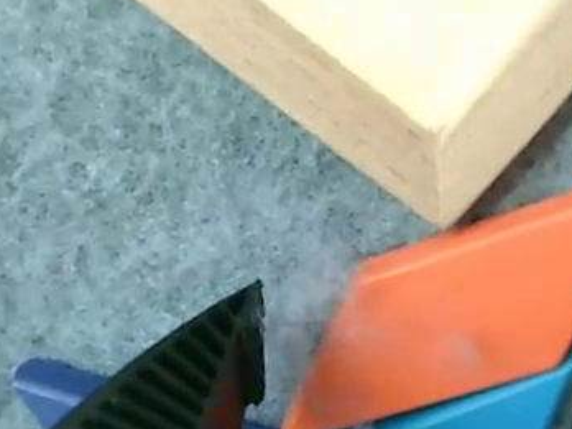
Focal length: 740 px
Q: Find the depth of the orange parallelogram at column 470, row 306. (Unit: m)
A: Estimated at 0.117 metres.
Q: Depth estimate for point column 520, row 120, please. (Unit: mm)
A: I'd say 108 millimetres.
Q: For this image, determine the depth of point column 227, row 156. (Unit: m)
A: 0.124 metres or so.
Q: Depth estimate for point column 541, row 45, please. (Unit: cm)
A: Depth: 10.6 centimetres.
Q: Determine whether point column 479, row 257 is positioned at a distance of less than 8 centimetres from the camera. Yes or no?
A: No
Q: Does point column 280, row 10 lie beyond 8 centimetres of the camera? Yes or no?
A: Yes
